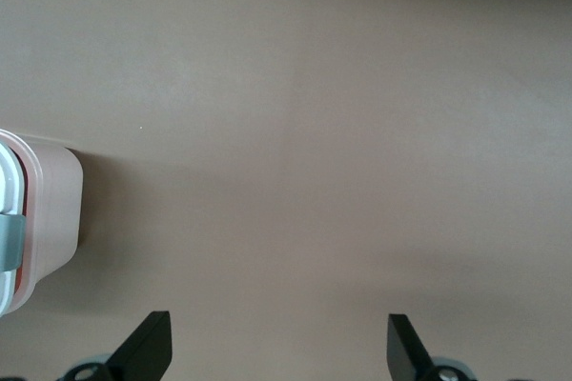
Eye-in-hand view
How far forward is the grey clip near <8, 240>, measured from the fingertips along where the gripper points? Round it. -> Close to 27 cm.
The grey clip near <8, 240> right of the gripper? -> no
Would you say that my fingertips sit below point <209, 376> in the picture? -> No.
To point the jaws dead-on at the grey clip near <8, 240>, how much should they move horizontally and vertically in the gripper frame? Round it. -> The gripper should go 34 cm to the left and 3 cm down.
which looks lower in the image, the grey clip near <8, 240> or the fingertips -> In the image, the fingertips appear lower than the grey clip near <8, 240>.
